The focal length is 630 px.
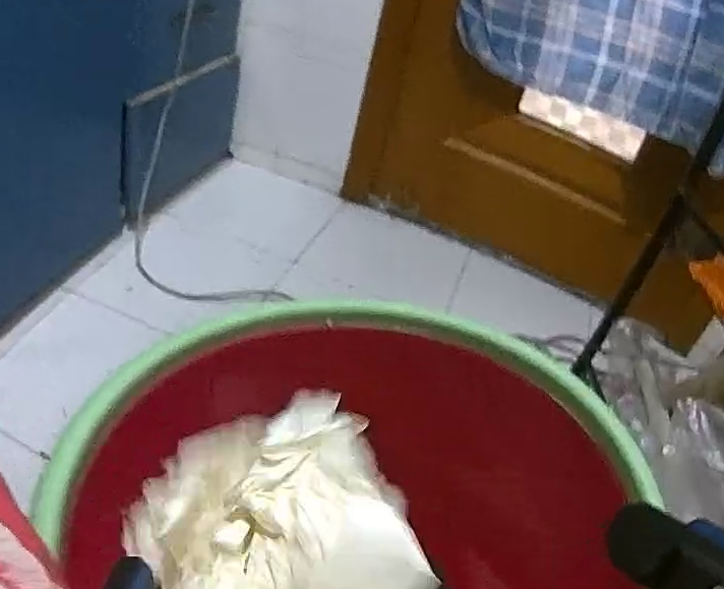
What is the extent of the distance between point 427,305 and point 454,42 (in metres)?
0.521

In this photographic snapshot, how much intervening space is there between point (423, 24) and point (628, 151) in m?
0.465

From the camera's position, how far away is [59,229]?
0.941m

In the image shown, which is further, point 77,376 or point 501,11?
point 501,11

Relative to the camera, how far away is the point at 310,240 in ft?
4.194

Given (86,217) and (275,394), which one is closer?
(275,394)

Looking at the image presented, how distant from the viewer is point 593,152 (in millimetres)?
1181

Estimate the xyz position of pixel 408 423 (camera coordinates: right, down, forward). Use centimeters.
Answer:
(2.6, 6.9, 33.5)

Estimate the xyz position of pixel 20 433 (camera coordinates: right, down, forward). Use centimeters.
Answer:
(-48.3, 18.6, 78.1)

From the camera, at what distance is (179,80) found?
1.109m

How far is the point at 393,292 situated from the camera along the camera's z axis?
47.60 inches

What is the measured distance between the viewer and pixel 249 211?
131.2 centimetres

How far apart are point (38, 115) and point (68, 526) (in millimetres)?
773

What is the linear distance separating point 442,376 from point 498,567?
0.126 m

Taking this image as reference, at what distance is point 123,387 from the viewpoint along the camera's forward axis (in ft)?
0.757

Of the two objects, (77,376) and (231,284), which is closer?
(77,376)

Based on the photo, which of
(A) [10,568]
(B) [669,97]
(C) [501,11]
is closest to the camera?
(A) [10,568]

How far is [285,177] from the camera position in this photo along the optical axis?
1.444 meters

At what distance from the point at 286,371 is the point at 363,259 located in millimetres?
971

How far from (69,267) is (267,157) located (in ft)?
1.902

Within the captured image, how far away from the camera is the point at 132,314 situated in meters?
1.004

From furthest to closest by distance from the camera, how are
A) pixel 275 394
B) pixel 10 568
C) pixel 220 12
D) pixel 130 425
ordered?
pixel 220 12 → pixel 275 394 → pixel 130 425 → pixel 10 568

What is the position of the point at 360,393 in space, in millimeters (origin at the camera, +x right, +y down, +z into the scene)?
(-1, 51, 321)
